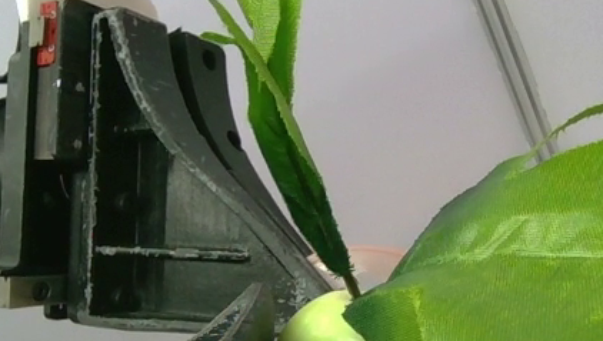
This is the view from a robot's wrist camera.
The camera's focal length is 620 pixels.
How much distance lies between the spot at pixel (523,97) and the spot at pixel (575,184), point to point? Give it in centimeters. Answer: about 90.7 centimeters
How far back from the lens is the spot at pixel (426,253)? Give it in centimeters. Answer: about 10.6 centimeters
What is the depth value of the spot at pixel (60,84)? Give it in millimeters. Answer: about 200 millimeters
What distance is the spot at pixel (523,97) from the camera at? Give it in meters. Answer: about 0.936 meters
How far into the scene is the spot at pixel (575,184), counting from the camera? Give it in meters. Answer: about 0.090 meters
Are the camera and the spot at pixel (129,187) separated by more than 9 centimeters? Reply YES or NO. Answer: YES
